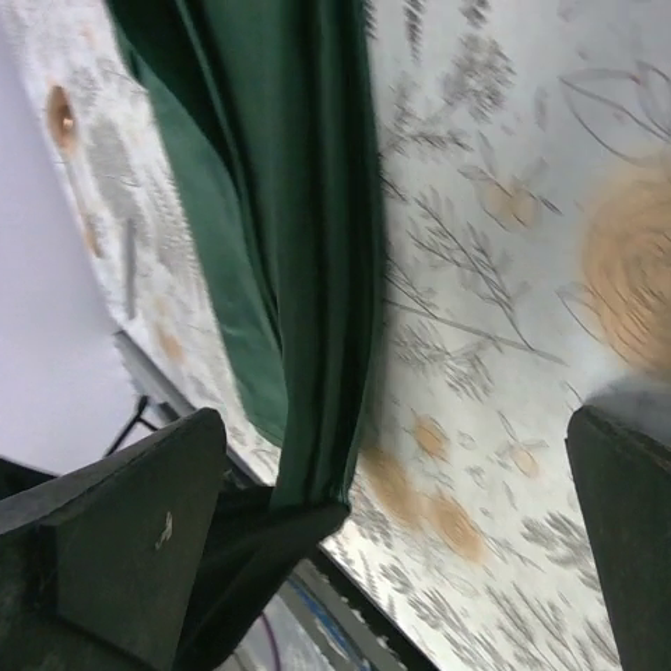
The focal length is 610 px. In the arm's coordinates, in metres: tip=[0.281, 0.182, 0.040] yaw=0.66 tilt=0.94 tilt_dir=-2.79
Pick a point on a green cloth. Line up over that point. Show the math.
Green cloth: at (248, 66)
Where the gripper would land: (503, 360)
Offset right in the image ≈ -0.114 m
Offset up in the image ≈ 0.060 m
Image right, in the arm's axes = (cos(yaw), sin(yaw)) = (cos(0.66), sin(0.66)) = (0.790, 0.613)
Image up, in the arm's axes = (-sin(yaw), cos(yaw)) = (-0.613, 0.790)
Move = offset right × image right + offset up × image up = -0.114 × (0.790, 0.613) + 0.060 × (-0.613, 0.790) = (-0.127, -0.022) m
Goal = tip + move = (0.281, 0.182) + (-0.127, -0.022) = (0.154, 0.160) m
Length of the move = √((-0.127)² + (-0.022)²) = 0.129 m
Lined up before the move (within 0.02 m)? 0.129 ≥ 0.02, so no
